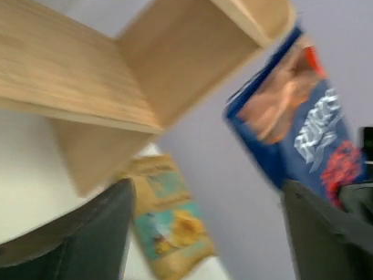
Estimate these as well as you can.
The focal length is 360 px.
For alignment with the held bag at [297, 117], would you move the gripper left or right?
Answer: Right
find the forward offset of the held bag at [297, 117] from the fingertips along the approach axis
Answer: 0.087 m
